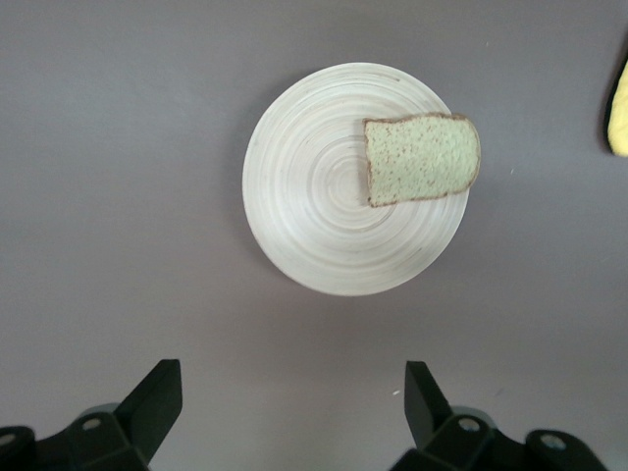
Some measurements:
<question>From the camera, how far is the plate located at <314, 226>, in centimeters? Round it. Answer in a sentence.</question>
<answer>The plate located at <314, 226> appears at a camera distance of 53 centimeters.</answer>
<question>How far does the camera sit from the bread located at <422, 160>, in centimeters? Round it. Answer in a sentence.</question>
<answer>The range from the camera to the bread located at <422, 160> is 49 centimeters.</answer>
<question>What's the depth of pixel <152, 443> in this frame, in centimeters? Round it. Answer in a sentence.</question>
<answer>The range from the camera to pixel <152, 443> is 12 centimeters.</answer>
